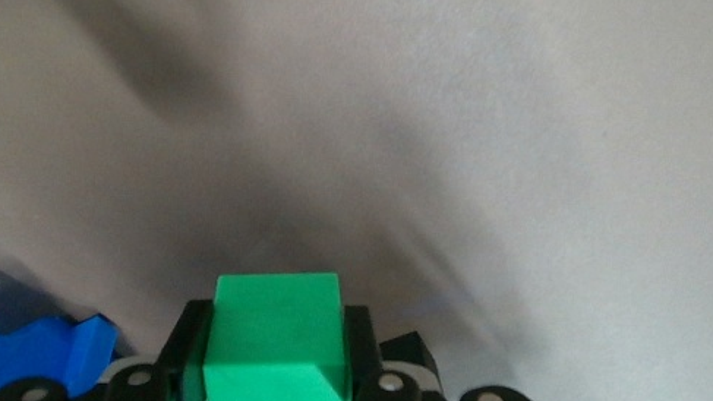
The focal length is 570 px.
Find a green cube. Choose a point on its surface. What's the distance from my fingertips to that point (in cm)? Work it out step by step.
Where the fingertips would meet: at (277, 359), depth: about 16.4 cm
Green cube: at (274, 359), depth: about 13.1 cm
Ahead = object depth - fingertip depth = 13.1 - 16.4 = -3.3 cm
Right of the fingertips: about 0.1 cm
Down from the fingertips: about -1.3 cm
Distance = sqrt(ahead^2 + right^2 + down^2) = sqrt((-3.3)^2 + 0.1^2 + (-1.3)^2) = 3.5 cm
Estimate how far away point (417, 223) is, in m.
0.278
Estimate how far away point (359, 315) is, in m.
0.152
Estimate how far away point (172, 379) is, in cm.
12.3
